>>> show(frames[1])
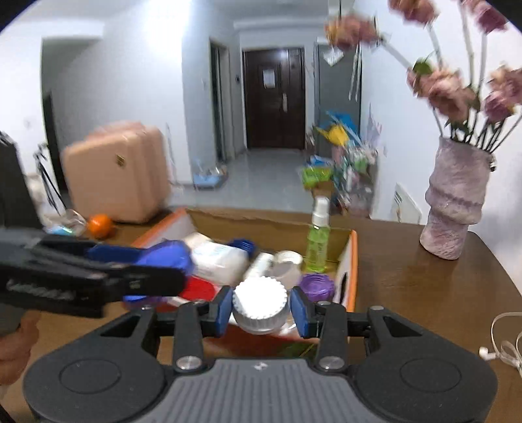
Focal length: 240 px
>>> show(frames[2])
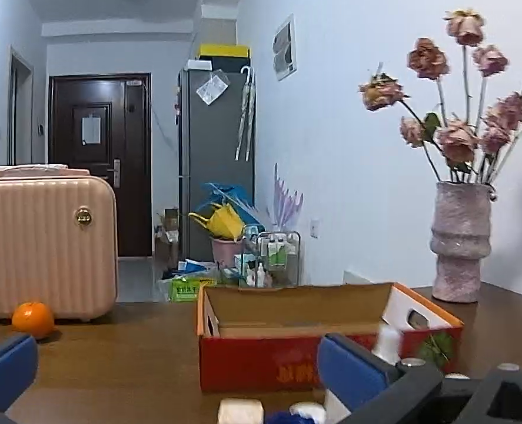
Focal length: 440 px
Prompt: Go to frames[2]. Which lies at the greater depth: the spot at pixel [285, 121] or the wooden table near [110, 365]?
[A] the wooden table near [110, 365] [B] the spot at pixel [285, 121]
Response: [B] the spot at pixel [285, 121]

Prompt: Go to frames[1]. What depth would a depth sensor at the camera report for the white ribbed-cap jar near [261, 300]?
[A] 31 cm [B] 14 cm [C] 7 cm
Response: [B] 14 cm

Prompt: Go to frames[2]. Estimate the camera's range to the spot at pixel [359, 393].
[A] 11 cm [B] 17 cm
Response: [A] 11 cm

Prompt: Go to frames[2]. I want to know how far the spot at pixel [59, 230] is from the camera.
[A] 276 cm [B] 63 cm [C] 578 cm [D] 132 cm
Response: [B] 63 cm

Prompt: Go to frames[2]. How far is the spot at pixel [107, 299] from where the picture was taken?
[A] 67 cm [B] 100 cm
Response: [A] 67 cm

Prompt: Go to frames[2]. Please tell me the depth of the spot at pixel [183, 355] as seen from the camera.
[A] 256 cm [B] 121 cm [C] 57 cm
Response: [C] 57 cm

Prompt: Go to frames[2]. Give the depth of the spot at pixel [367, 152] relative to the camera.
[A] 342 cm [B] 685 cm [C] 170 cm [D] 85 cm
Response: [C] 170 cm

